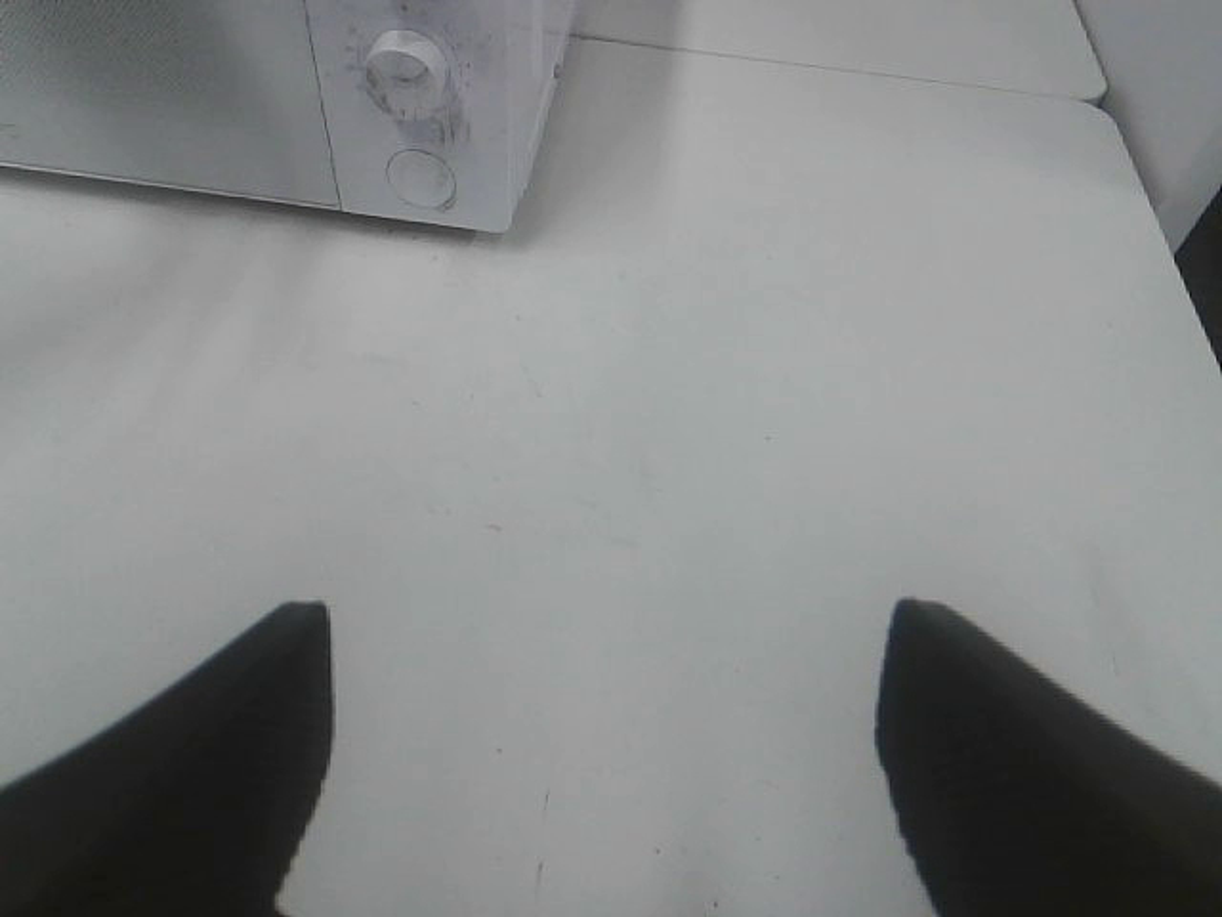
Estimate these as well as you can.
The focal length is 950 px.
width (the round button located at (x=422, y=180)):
35 mm
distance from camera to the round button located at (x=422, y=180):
496 mm
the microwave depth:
446 mm
